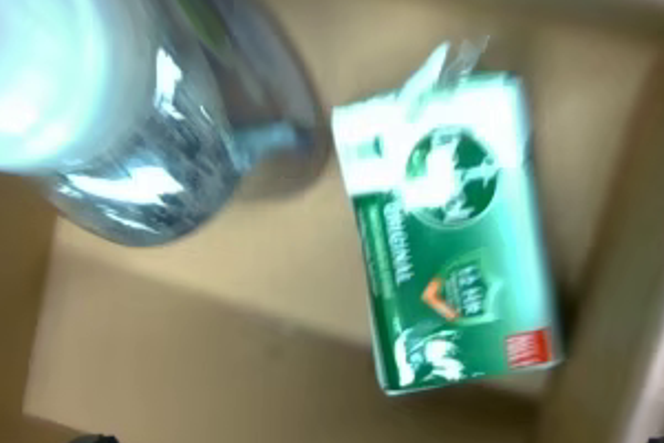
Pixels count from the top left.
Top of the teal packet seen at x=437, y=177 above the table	0.031 m
